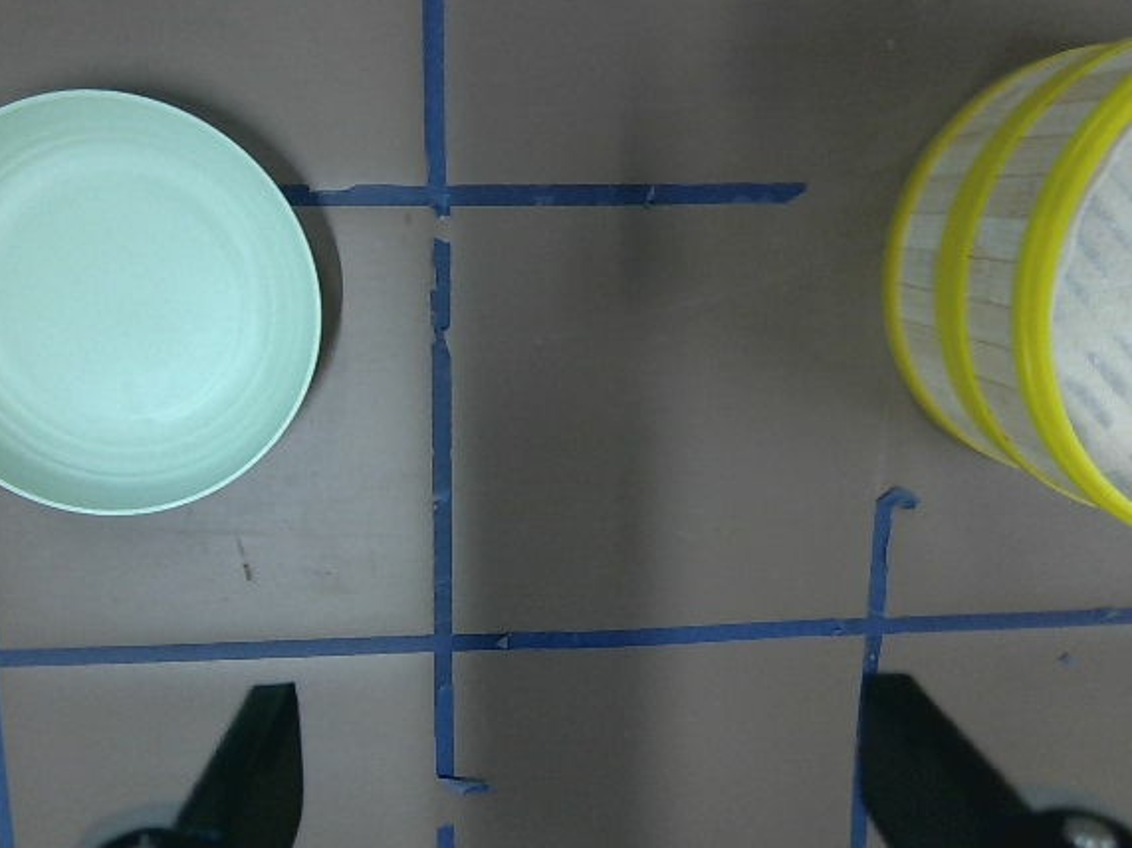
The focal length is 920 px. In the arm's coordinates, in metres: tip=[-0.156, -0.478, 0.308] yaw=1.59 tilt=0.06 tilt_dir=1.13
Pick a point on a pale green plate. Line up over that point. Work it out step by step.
Pale green plate: pixel (104, 302)
Spot straight below the gripper: (496, 401)
Offset right in the image ≈ -0.192 m
Offset up in the image ≈ 0.058 m
Image right, in the arm's axes = (cos(yaw), sin(yaw)) = (cos(1.59), sin(1.59)) = (-0.019, 1.000)
Image up, in the arm's axes = (-sin(yaw), cos(yaw)) = (-1.000, -0.019)
Move = offset right × image right + offset up × image up = -0.192 × (-0.019, 1.000) + 0.058 × (-1.000, -0.019) = (-0.054, -0.193) m
Target = tip + move = (-0.156, -0.478) + (-0.054, -0.193) = (-0.210, -0.671) m
Length of the move = √((-0.054)² + (-0.193)²) = 0.200 m
Lined up before moving (within 0.02 m)? 0.200 ≥ 0.02, so no
